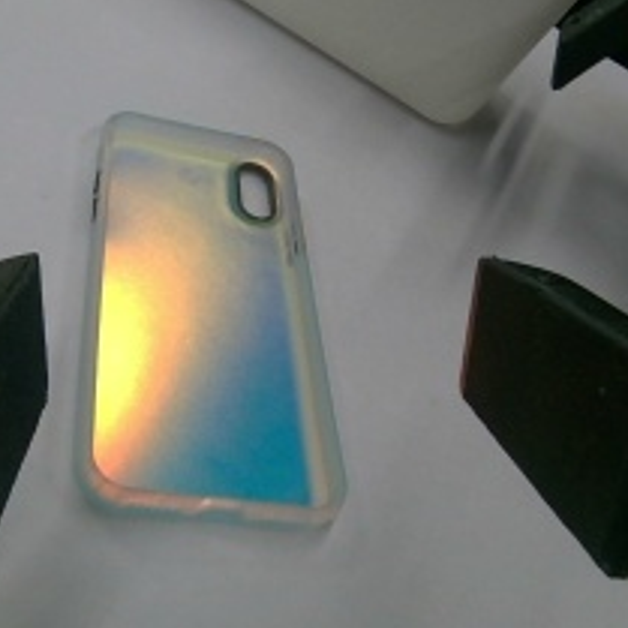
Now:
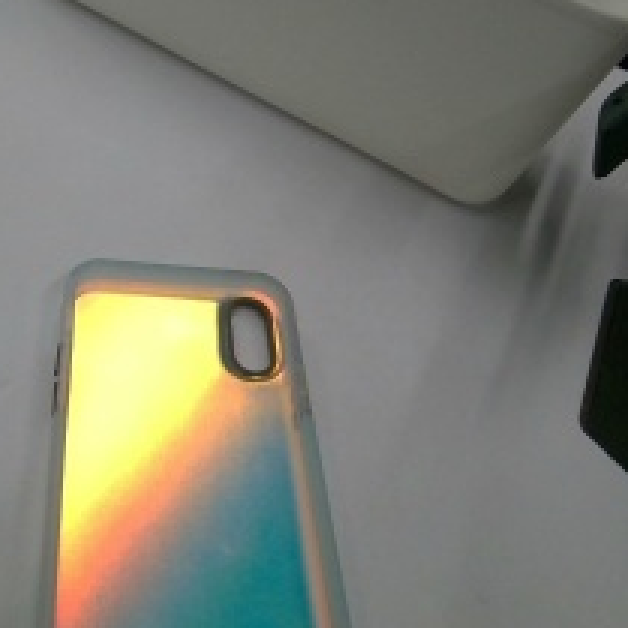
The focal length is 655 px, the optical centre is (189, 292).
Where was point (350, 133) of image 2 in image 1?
[346, 53]
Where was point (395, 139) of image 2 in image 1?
[385, 60]
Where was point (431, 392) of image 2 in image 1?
[403, 257]
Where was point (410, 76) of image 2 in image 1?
[405, 0]
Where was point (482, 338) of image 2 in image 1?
[447, 225]
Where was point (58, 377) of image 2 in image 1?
[95, 198]
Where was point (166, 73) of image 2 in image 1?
out of view
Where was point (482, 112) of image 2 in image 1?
[463, 36]
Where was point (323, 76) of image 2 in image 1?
out of view
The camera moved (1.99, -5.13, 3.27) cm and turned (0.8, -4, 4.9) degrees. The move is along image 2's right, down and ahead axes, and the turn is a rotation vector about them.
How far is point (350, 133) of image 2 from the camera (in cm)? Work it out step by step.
In image 1: (346, 53)
Lens distortion: small
With the camera's turn undone = (346, 53) rotated by (-0.8, 4, -4.9) degrees = (373, 44)
Parallax in y = 44 - 133 = -89 px
Pixels from centre = 44 - 292 = -248 px
Depth = (focal length * move down - pixels from centre * move ahead) / parallax = (655 * (-5.13) - (-248) * 3.27) / (-89) = (-3360.15 - (-810.96)) / (-89) = -2549.19 / (-89) = 28.6 cm
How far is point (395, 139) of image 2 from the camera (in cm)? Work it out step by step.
In image 1: (385, 60)
Lens distortion: small
With the camera's turn undone = (385, 60) rotated by (-0.8, 4, -4.9) degrees = (414, 47)
Parallax in y = 47 - 139 = -92 px
Pixels from centre = 47 - 292 = -245 px
Depth = (focal length * move down - pixels from centre * move ahead) / parallax = (655 * (-5.13) - (-245) * 3.27) / (-92) = (-3360.15 - (-801.15)) / (-92) = -2559 / (-92) = 27.8 cm
